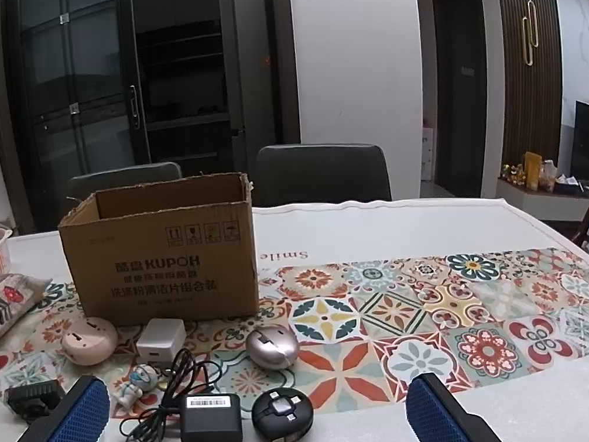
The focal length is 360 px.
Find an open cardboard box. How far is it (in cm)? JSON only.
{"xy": [166, 256], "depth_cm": 39.6}
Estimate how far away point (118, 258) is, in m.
0.39
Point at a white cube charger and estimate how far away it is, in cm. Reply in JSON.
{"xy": [160, 342], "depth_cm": 38.3}
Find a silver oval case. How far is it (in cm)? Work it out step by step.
Position in the image: (272, 346)
Opposite edges: (246, 348), (298, 348)
Span in the image = 298 − 246 = 52 px
Physical span ≈ 5.3 cm
Depth = focal length × physical span ÷ span in the image = 360 × 5.3 ÷ 52 = 36.7 cm
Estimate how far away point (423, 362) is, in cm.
34.5
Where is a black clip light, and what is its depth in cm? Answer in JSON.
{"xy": [34, 397], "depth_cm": 30.4}
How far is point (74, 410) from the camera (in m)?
0.09
